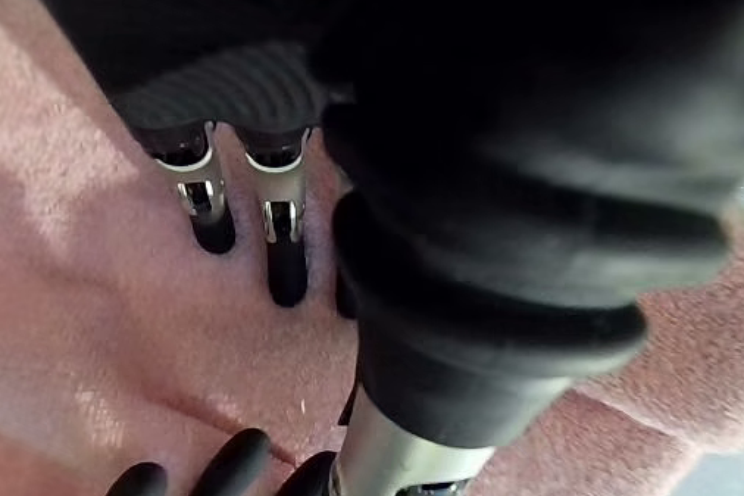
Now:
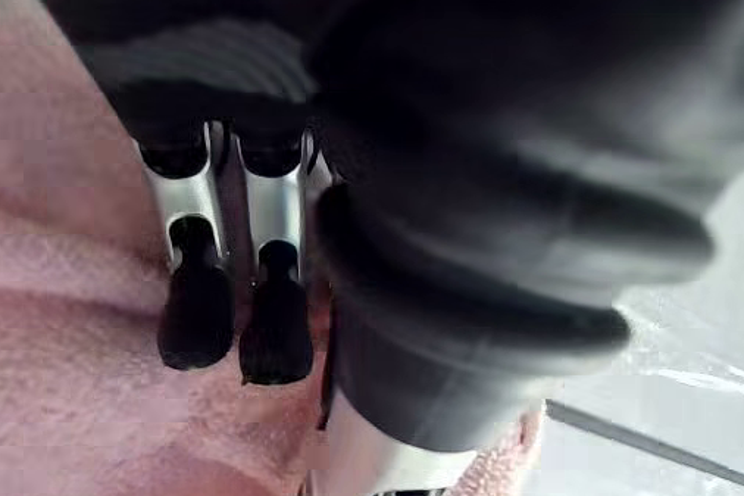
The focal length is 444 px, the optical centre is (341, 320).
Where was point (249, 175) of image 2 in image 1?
on the gripper
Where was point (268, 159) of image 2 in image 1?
on the gripper
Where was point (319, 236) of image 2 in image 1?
on the gripper
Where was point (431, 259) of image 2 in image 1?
on the gripper
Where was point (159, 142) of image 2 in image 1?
on the gripper
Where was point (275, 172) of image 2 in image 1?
on the gripper
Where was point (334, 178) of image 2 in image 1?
on the gripper
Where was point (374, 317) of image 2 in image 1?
on the gripper
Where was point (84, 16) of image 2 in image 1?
on the gripper
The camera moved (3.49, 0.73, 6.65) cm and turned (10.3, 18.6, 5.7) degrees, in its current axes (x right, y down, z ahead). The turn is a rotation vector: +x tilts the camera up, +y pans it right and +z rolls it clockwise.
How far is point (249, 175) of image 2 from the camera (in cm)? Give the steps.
Match in image 1: it moves with the camera, so can't triangulate
Depth by eye ~ 10.3 cm
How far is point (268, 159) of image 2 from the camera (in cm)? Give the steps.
Match in image 1: it moves with the camera, so can't triangulate
Depth by eye ~ 9.7 cm
